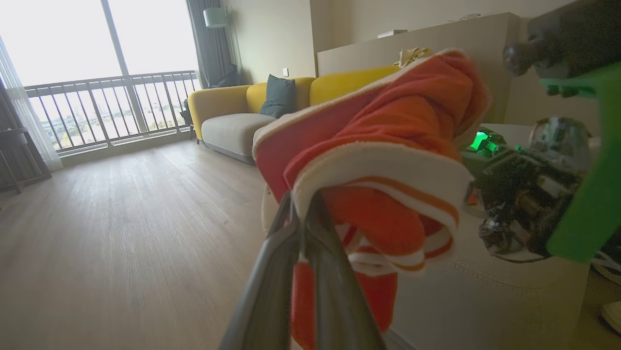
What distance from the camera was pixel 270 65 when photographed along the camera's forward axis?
280.8 centimetres

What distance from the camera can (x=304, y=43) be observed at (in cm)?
229.5

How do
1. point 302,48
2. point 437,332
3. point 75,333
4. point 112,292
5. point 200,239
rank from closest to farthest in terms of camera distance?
1. point 437,332
2. point 75,333
3. point 112,292
4. point 200,239
5. point 302,48

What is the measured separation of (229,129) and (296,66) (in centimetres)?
100.7

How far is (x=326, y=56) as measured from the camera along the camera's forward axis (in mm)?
2116

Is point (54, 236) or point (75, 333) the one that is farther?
point (54, 236)

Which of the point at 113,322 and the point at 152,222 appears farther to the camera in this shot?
the point at 152,222

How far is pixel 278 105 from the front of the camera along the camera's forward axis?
2066 millimetres

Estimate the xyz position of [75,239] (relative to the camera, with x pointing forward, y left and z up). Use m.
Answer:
(1.183, 1.206, -0.369)

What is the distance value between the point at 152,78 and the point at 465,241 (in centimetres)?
367.0

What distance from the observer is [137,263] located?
97.4 cm

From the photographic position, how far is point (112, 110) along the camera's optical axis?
2791mm

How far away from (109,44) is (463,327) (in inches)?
148.86

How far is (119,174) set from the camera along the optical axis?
2132mm

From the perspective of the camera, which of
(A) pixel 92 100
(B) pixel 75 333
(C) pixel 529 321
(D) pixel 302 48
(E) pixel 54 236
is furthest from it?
(A) pixel 92 100

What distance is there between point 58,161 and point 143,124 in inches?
37.46

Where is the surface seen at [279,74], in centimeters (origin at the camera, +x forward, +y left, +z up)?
(273.8, 33.9, 107.7)

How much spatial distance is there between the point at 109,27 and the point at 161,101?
3.088 feet

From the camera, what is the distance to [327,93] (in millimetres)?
1820

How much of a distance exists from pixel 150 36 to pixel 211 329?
3.49 m

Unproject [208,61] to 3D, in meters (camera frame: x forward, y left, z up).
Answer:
(3.295, 1.398, 1.482)

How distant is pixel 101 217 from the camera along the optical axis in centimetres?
139.1

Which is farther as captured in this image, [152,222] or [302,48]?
[302,48]
